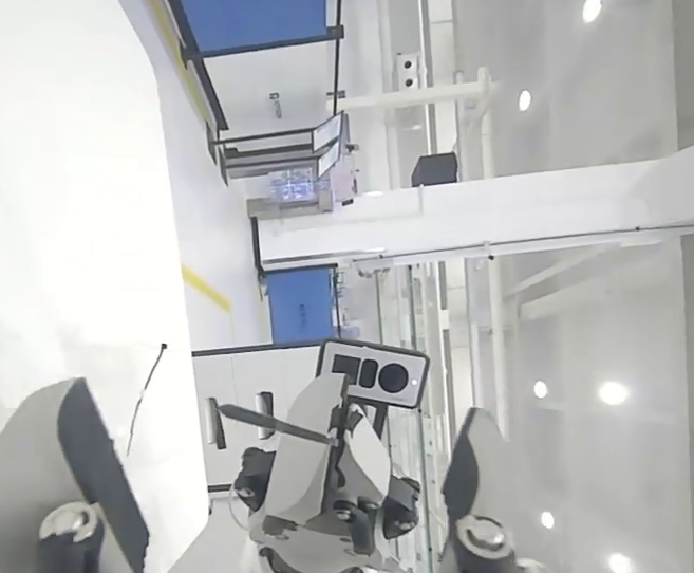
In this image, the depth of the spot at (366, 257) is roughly three hundred forty-six centimetres.
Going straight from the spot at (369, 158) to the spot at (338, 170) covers ninety-eight centimetres.
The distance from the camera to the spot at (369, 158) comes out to four hundred forty centimetres.
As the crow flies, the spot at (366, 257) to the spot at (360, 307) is one hundred three centimetres.
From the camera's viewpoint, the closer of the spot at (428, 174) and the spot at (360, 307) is the spot at (428, 174).
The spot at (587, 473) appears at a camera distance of three hundred ninety-two centimetres.
